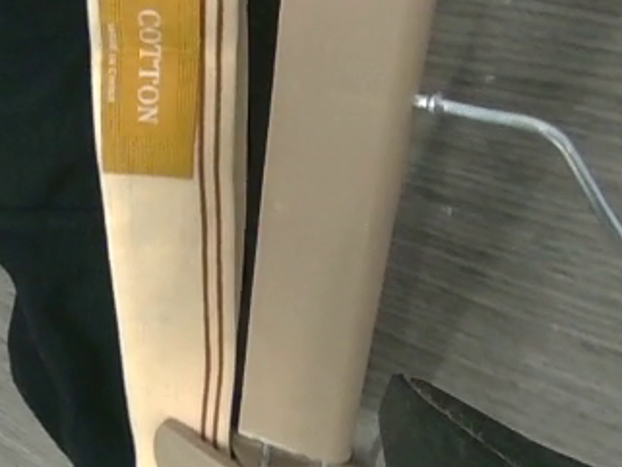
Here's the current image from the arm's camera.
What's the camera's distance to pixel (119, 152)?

8.0 inches.

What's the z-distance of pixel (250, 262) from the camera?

9.0 inches.

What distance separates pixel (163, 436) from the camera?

9.2 inches.

